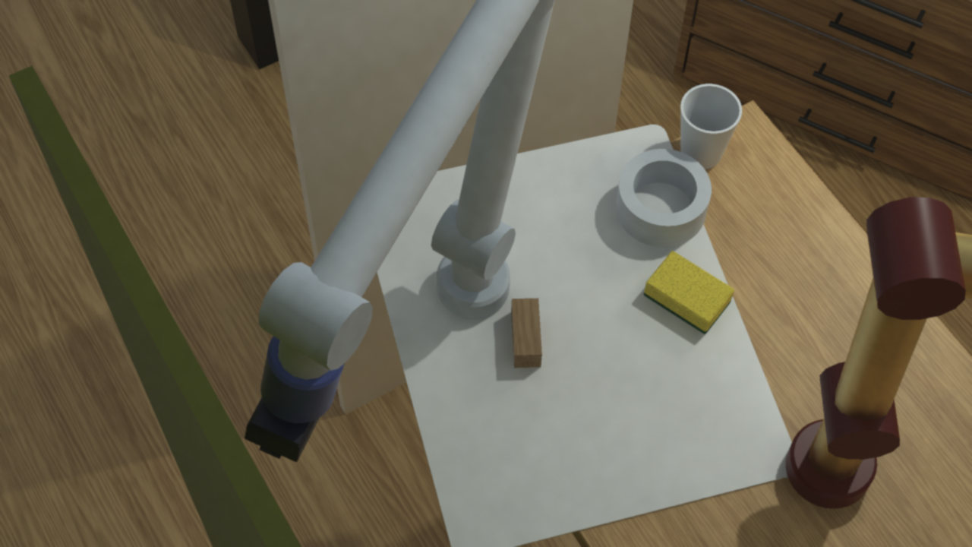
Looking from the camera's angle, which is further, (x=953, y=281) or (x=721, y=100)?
(x=721, y=100)

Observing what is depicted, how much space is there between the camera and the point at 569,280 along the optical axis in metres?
1.761

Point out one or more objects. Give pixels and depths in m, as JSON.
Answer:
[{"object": "block", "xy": [526, 333], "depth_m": 1.690}, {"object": "sponge", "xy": [688, 292], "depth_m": 1.720}]

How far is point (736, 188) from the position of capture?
6.014 feet

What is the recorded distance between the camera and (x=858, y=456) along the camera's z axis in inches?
59.61

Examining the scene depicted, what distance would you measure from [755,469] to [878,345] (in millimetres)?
345

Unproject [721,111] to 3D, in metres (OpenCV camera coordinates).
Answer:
(0.288, -0.199, 1.823)

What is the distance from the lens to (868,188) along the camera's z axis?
2.911 meters

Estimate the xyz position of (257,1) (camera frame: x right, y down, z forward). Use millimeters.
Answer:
(-442, -527, 2878)

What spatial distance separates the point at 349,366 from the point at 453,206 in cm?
92.4

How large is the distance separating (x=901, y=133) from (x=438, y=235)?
4.832 ft

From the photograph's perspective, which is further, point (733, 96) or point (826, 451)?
point (733, 96)

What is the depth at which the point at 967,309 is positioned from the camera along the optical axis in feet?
9.106

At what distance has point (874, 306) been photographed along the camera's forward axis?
1301 millimetres

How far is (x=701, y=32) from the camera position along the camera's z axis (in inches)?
113.66

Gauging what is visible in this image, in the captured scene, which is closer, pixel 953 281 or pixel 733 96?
pixel 953 281

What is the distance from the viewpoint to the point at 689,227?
1762 millimetres

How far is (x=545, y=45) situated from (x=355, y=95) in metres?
0.306
